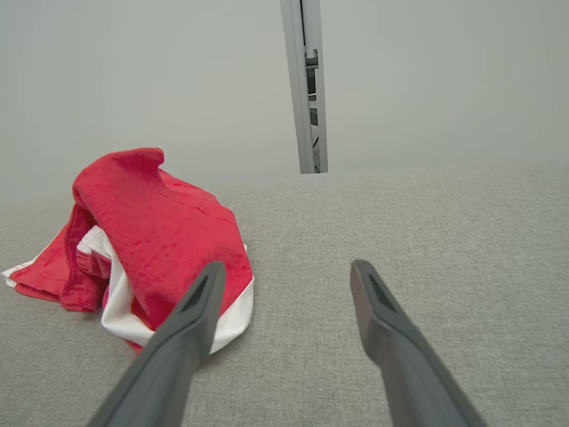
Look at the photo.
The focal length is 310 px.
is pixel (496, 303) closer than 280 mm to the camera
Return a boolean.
True
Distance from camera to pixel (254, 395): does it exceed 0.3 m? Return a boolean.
False
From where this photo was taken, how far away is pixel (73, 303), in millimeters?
221 mm
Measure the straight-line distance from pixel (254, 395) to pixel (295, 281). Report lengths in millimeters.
91 mm
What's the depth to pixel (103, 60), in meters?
0.695 m
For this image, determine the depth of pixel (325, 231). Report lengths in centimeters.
29.7 cm
